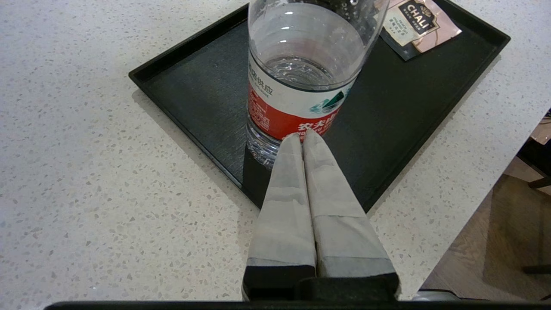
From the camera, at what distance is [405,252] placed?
0.228m

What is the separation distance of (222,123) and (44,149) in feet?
0.527

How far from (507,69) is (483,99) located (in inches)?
2.60

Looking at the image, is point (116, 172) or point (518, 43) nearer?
point (116, 172)

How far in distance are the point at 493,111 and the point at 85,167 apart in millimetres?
413

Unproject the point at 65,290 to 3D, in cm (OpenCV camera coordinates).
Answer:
(-15.2, 9.5, 20.1)

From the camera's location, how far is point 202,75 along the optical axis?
0.286 meters

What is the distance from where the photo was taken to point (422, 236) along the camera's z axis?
234 mm

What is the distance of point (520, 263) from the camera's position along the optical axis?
944 mm

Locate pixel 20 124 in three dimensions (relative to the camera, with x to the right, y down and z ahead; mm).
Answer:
(-235, -34, 256)

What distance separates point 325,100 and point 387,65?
20.2 centimetres

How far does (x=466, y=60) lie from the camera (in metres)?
0.314

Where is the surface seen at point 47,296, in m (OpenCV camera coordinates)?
(-0.163, 0.098, 0.199)

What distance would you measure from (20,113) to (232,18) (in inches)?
9.16

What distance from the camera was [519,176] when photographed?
1.066 m

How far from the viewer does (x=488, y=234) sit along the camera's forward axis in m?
0.968

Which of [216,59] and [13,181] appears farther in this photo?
[216,59]

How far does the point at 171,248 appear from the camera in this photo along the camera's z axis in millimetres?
219

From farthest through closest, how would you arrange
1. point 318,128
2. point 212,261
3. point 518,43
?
point 518,43 > point 212,261 > point 318,128

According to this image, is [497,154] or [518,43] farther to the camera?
[518,43]

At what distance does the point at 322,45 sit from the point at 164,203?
0.594 feet

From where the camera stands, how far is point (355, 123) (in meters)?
0.273

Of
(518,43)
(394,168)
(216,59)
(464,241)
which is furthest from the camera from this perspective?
(464,241)
